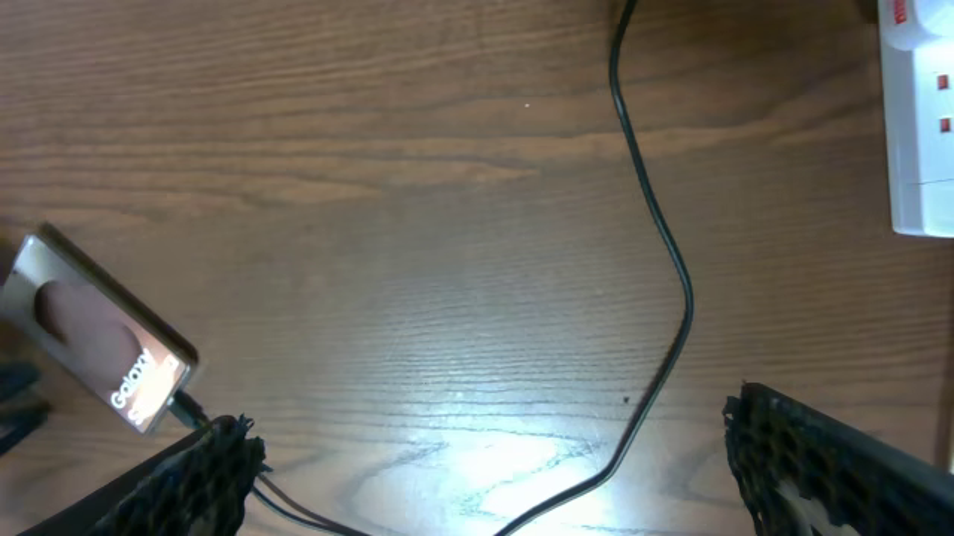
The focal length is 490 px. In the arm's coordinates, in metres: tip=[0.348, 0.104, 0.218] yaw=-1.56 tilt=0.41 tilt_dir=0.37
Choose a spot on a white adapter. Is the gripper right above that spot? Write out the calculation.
White adapter: pixel (932, 216)
Going straight down, the gripper lands at: (526, 304)
Error right in the image ≈ 0.215 m
Error up in the image ≈ 0.056 m
Image right, in the arm's axes = (cos(yaw), sin(yaw)) = (cos(-1.56), sin(-1.56)) = (0.011, -1.000)
Image up, in the arm's axes = (-sin(yaw), cos(yaw)) = (1.000, 0.011)
Move = error right · image right + error up · image up = 0.215 · (0.011, -1.000) + 0.056 · (1.000, 0.011) = (0.058, -0.214) m
Goal = tip + move = (0.348, 0.104) + (0.058, -0.214) = (0.406, -0.110) m
Distance to move = √(0.058² + (-0.214)²) = 0.222 m
Lined up (within 0.02 m)? 0.222 ≥ 0.02, so no
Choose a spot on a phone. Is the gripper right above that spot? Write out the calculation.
Phone: pixel (67, 304)
Going straight down, the gripper lands at: (526, 304)
Error right in the image ≈ -0.343 m
Error up in the image ≈ -0.007 m
Image right, in the arm's axes = (cos(yaw), sin(yaw)) = (cos(-1.56), sin(-1.56)) = (0.011, -1.000)
Image up, in the arm's axes = (-sin(yaw), cos(yaw)) = (1.000, 0.011)
Move = error right · image right + error up · image up = -0.343 · (0.011, -1.000) + (-0.007) · (1.000, 0.011) = (-0.011, 0.343) m
Goal = tip + move = (0.348, 0.104) + (-0.011, 0.343) = (0.337, 0.447) m
Distance to move = √((-0.011)² + 0.343²) = 0.343 m
Lined up (within 0.02 m)? 0.343 ≥ 0.02, so no
